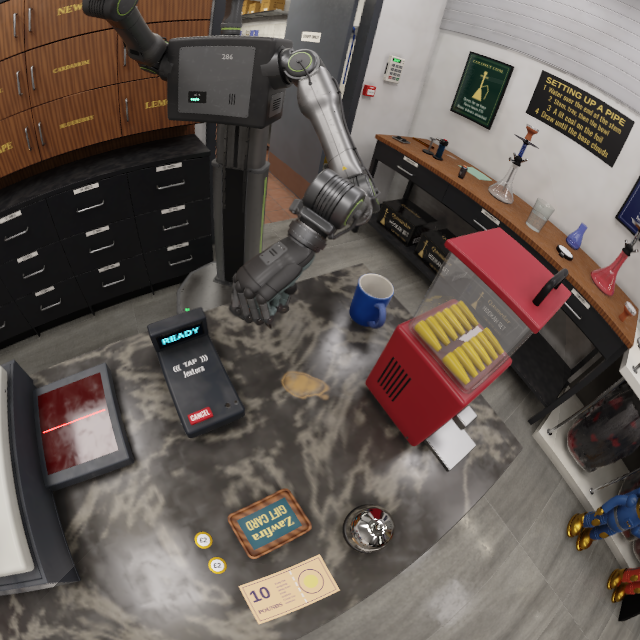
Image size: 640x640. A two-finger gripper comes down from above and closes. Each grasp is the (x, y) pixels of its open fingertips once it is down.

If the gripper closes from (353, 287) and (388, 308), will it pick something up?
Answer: Yes

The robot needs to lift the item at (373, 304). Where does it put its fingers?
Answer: [[353, 288], [389, 307]]

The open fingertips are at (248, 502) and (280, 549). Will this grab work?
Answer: Yes

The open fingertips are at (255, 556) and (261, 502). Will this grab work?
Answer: No

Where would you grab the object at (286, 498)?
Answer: [[255, 499], [278, 550]]

